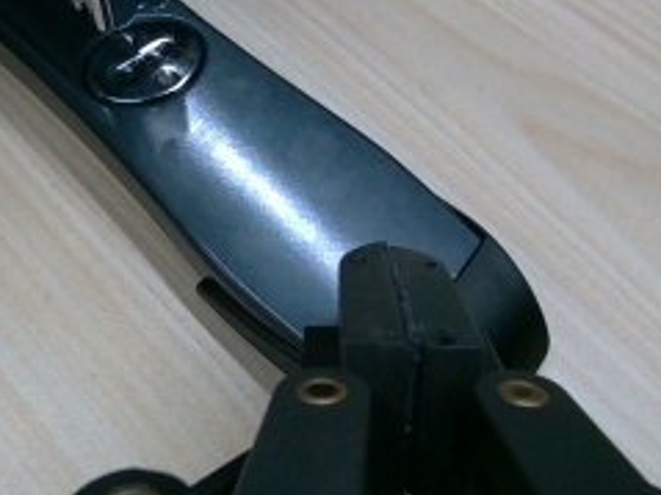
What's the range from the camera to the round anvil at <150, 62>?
13.6 centimeters
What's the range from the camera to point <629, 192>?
15.6 centimeters
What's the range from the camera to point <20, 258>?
12.8 centimeters
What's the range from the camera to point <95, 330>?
12.3 centimeters
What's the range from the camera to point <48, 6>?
14.0 centimeters
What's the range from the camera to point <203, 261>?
12.0 centimeters
